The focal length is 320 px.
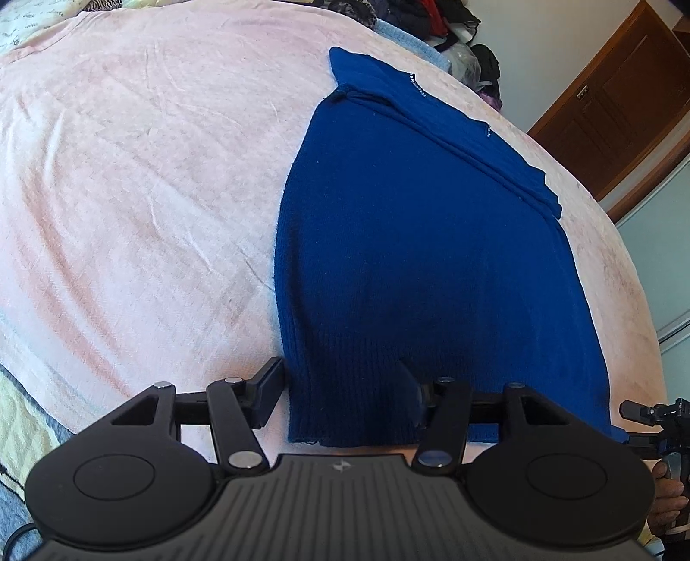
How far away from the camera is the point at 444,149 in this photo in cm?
36.6

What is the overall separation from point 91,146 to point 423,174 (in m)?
0.296

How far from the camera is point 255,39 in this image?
33.7 cm

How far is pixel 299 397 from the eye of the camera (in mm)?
139

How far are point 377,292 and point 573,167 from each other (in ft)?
9.152

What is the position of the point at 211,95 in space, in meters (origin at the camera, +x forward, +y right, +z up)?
(0.238, -0.116, 0.172)

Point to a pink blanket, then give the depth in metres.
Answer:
(142, 185), 0.167 metres

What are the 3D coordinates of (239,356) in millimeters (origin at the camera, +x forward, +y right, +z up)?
(147, -48, -33)

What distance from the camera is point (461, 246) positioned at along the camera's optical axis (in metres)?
0.268

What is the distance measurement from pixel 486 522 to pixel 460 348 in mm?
177

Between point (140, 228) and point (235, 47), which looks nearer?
point (140, 228)

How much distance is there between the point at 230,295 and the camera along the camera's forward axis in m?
0.161

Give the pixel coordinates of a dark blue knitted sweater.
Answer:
(413, 241)

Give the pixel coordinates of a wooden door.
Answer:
(621, 108)

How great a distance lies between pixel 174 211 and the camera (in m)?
0.169

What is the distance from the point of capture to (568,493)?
4.1cm

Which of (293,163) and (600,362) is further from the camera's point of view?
(600,362)

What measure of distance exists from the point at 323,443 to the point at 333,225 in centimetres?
13.8

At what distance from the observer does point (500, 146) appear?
498mm

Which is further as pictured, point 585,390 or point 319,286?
point 585,390
